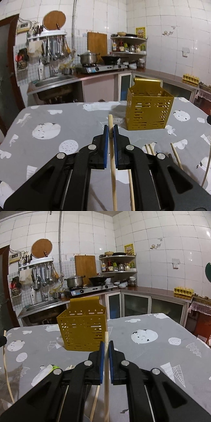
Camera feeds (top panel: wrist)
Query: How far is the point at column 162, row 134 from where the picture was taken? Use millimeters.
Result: About 305 mm
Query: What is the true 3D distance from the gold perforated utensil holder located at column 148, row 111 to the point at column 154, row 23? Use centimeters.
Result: About 214.5 cm
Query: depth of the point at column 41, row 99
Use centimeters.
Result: About 94.6 cm
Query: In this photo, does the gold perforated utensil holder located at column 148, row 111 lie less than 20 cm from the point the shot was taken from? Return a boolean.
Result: False
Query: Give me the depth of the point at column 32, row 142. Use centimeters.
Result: About 26.1 cm
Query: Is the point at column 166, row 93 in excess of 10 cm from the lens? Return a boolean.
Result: True
